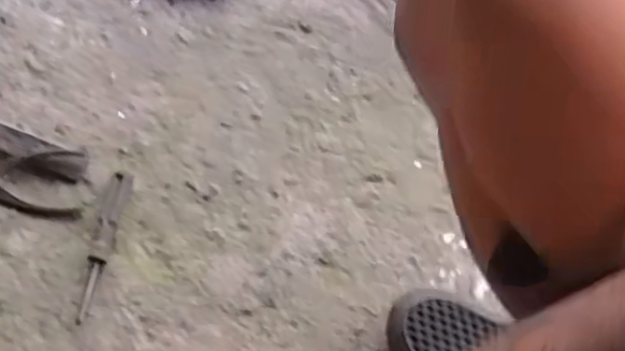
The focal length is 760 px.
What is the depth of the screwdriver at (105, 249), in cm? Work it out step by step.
Opposite edges: (123, 172), (76, 324)
True size parallel to the image plane: about 14.7 cm
Apparent size = sqrt((123 - 76)^2 + (324 - 172)^2) = 159 px
Distance = focal length * true size / apparent size = 760 * 14.7 / 159 = 70.3 cm
